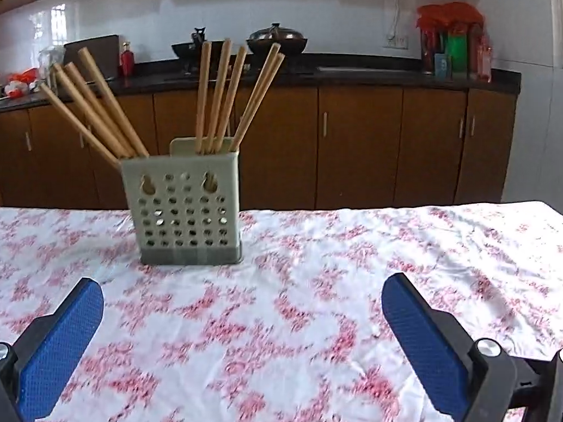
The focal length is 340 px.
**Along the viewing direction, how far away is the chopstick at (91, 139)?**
Somewhere near 32.8 cm.

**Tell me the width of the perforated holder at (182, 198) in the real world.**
It measures about 12.3 cm.

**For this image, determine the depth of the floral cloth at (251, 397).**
It's roughly 21.7 cm from the lens.

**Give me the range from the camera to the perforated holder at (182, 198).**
Maybe 35.4 cm.

